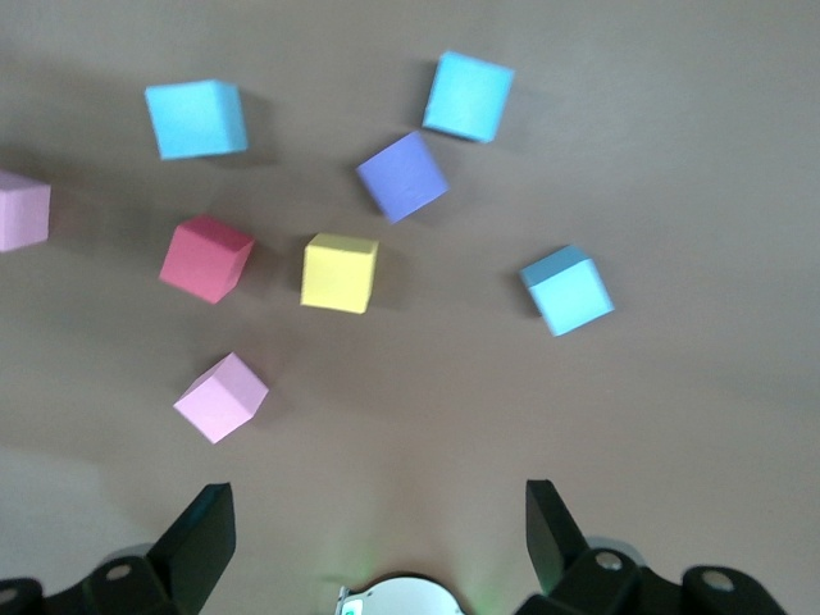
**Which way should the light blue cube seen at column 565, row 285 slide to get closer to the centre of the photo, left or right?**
Left

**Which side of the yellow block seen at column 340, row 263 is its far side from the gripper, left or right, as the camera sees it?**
Left

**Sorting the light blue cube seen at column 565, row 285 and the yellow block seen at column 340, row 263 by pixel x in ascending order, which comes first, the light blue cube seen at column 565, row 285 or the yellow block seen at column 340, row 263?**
The yellow block

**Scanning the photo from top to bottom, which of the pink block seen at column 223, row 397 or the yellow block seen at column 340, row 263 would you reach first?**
The yellow block

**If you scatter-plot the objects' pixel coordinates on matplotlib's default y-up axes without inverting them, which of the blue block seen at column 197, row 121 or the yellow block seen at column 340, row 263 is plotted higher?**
The yellow block

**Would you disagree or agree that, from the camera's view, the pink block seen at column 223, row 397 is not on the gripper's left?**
Disagree

